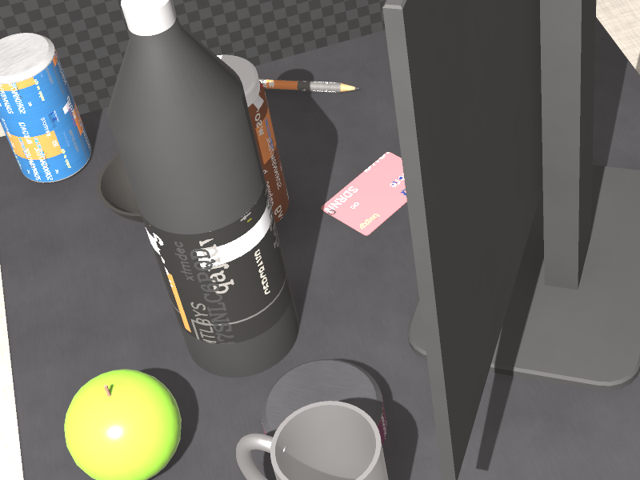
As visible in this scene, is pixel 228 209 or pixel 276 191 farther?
pixel 276 191

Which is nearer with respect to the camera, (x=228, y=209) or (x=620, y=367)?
(x=228, y=209)

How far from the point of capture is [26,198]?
3.608ft

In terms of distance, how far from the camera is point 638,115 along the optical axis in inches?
41.82

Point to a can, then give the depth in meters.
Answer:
(40, 110), 1.048 meters

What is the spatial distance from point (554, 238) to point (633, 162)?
0.17 metres

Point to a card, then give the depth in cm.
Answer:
(370, 196), 103.9 cm

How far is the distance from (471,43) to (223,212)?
0.26 m

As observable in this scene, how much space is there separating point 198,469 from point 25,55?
0.39 meters

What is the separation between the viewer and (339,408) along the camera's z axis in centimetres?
76.8

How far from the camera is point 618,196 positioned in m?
0.99

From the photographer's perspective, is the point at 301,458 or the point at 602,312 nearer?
the point at 301,458

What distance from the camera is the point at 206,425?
0.90 meters

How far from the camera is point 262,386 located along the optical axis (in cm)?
91.7

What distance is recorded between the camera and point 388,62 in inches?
45.69

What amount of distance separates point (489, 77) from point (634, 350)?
1.037 feet

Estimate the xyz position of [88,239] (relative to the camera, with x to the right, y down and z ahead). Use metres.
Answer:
(-0.196, 0.000, 1.052)

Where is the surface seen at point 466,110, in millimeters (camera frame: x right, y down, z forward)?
(71, -63, 604)

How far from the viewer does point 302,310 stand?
96.4 centimetres
